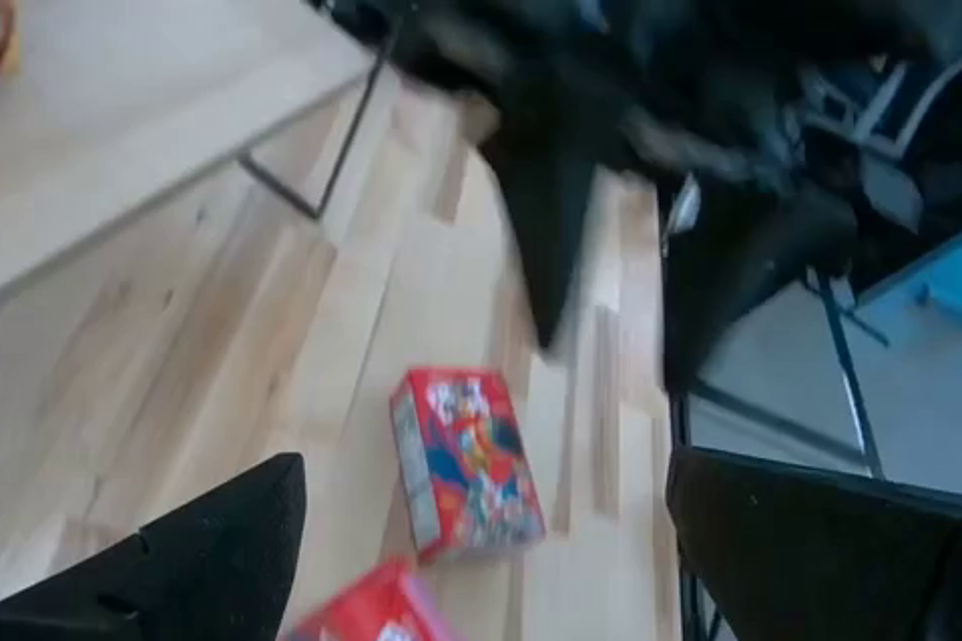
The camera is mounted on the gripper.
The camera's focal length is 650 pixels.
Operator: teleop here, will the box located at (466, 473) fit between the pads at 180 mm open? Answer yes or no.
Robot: Yes.
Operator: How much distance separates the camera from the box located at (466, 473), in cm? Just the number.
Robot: 41.1
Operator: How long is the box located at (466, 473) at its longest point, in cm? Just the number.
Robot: 12.3
